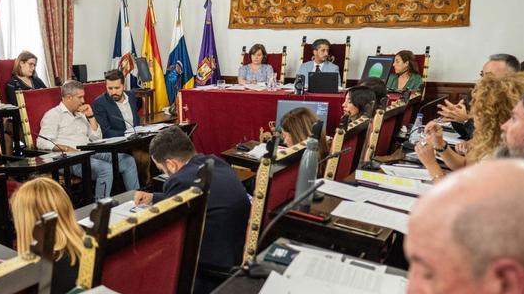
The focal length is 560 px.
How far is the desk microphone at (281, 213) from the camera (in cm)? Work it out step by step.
Edge pixels: (317, 179), (244, 272)
Physical size across the line of sight ≈ 33.4 cm
Size in the image = sqrt((317 - 244)^2 + (272 - 179)^2) = 118 px
Distance = focal length * physical size / size in the image = 560 * 33.4 / 118 = 158.5 cm
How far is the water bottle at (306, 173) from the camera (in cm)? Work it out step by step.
Edge pixels: (314, 138), (300, 209)
Physical size across the line of sight ≈ 29.6 cm
Size in the image = sqrt((314 - 300)^2 + (209 - 138)^2) = 72 px
Distance = focal length * physical size / size in the image = 560 * 29.6 / 72 = 230.2 cm
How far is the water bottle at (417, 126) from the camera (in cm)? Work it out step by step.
Edge pixels: (422, 113), (412, 144)
Physical size across the line of sight ≈ 22.5 cm
Size in the image = sqrt((422 - 412)^2 + (144 - 113)^2) = 33 px
Distance = focal length * physical size / size in the image = 560 * 22.5 / 33 = 381.8 cm
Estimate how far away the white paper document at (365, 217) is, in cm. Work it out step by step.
Edge pixels: (335, 206), (407, 224)
Physical size across the line of sight ≈ 28.3 cm
Size in the image = sqrt((407 - 335)^2 + (224 - 206)^2) = 74 px
Distance = focal length * physical size / size in the image = 560 * 28.3 / 74 = 214.2 cm
